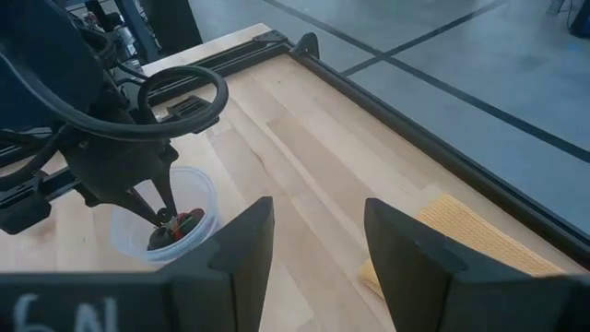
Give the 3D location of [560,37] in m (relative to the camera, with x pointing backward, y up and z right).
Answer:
(-2.175, 0.949, 1.947)

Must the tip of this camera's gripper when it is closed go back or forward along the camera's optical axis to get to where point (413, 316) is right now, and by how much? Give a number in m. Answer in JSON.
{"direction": "back", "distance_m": 0.034}

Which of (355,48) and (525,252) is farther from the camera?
(355,48)

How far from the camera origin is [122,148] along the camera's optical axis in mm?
212

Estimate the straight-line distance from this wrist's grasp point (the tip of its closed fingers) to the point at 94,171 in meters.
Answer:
0.19

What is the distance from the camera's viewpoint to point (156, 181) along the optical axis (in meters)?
0.28

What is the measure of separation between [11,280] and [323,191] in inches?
14.32

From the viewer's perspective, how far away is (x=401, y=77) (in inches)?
81.91

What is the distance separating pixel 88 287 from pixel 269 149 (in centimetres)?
42.5

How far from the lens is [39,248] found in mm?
382

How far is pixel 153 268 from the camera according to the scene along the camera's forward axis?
0.34m

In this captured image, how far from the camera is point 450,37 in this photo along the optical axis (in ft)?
7.78

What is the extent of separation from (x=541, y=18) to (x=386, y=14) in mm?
1233

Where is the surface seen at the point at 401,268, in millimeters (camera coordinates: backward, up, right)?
(-80, -28, 28)

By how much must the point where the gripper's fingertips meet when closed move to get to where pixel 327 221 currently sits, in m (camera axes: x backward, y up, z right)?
(-0.249, -0.049, 0.026)

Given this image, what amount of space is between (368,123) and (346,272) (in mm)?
248

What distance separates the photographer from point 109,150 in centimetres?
21.0

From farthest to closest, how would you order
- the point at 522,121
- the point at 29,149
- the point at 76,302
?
the point at 522,121
the point at 29,149
the point at 76,302

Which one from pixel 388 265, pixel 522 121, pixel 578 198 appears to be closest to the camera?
pixel 388 265

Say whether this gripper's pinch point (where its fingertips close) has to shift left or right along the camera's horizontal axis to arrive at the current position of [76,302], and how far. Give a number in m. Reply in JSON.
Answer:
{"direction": "left", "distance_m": 0.037}

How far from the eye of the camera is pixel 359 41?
2.51 metres

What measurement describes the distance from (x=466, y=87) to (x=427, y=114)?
1.316 feet

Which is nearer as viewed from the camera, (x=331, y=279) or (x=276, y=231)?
(x=331, y=279)

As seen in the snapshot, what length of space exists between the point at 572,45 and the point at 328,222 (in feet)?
8.98

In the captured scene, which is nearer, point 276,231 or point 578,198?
point 276,231

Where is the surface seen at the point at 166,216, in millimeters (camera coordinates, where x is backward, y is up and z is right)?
(-306, -53, -135)

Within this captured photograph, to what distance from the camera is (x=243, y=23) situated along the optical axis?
3059 millimetres
